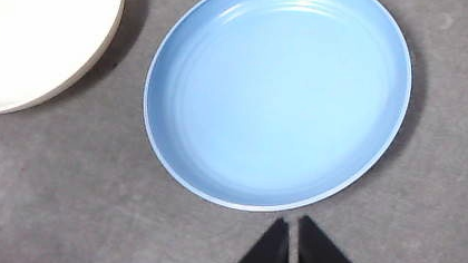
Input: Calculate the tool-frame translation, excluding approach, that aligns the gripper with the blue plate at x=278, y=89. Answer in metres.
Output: 0.010 meters to the left, 0.052 meters down
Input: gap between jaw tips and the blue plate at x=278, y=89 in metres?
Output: 0.272 meters
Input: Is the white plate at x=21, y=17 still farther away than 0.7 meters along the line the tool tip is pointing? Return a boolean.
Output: False
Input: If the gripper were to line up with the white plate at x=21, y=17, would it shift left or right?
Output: Left
